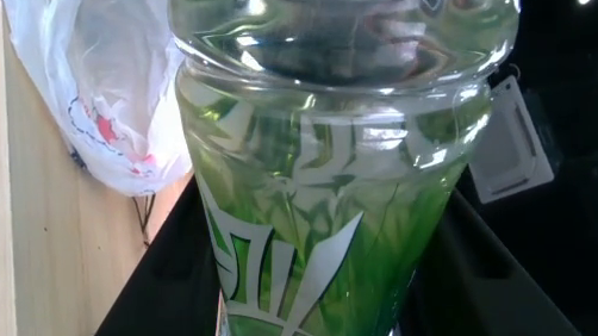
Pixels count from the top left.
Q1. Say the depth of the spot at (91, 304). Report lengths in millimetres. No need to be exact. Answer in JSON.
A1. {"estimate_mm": 389}

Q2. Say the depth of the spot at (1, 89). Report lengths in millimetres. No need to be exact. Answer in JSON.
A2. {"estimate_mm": 315}

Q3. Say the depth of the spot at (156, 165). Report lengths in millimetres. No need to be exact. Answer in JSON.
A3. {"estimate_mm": 574}

